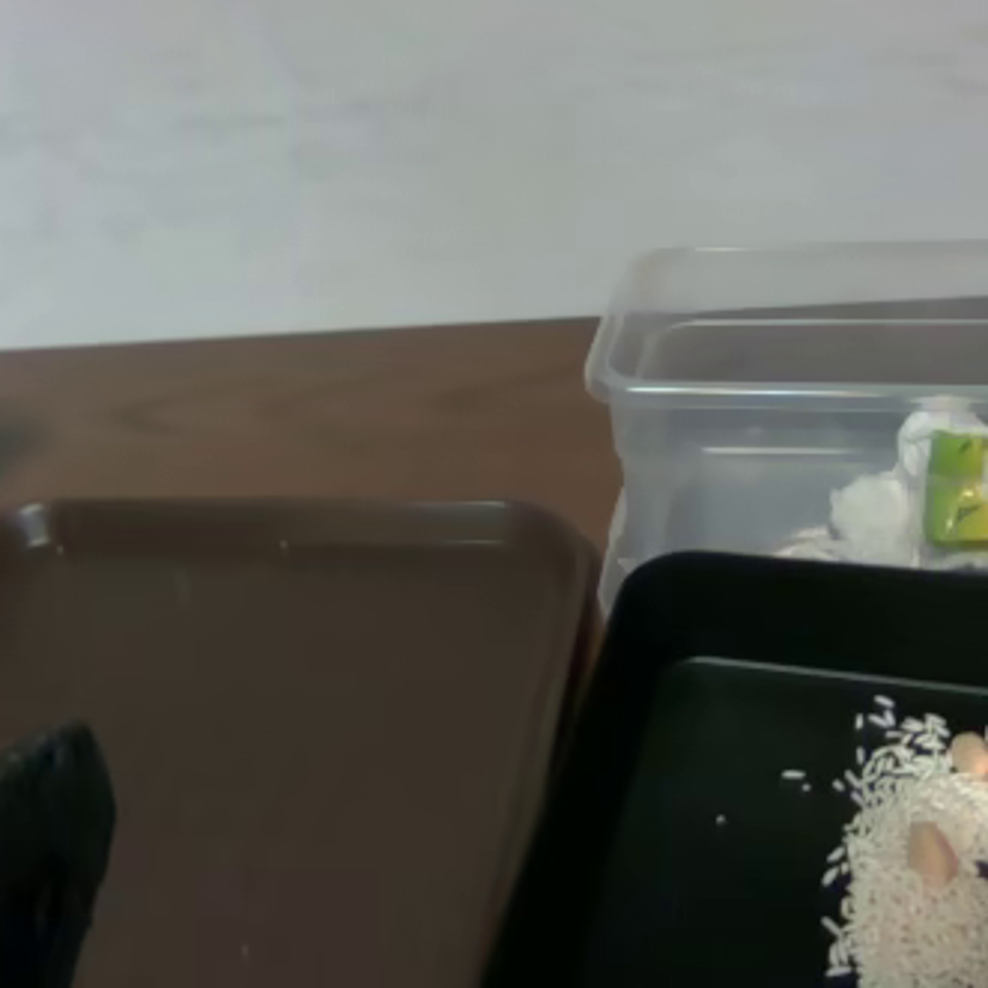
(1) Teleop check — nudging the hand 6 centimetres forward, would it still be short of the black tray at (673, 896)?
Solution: Yep.
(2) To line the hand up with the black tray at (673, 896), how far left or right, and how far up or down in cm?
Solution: Right 2.8 centimetres, then down 15.2 centimetres.
